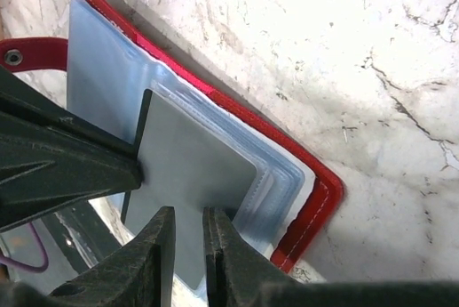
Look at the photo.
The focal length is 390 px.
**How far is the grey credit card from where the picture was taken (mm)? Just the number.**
154

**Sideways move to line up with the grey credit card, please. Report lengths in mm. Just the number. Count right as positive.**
3

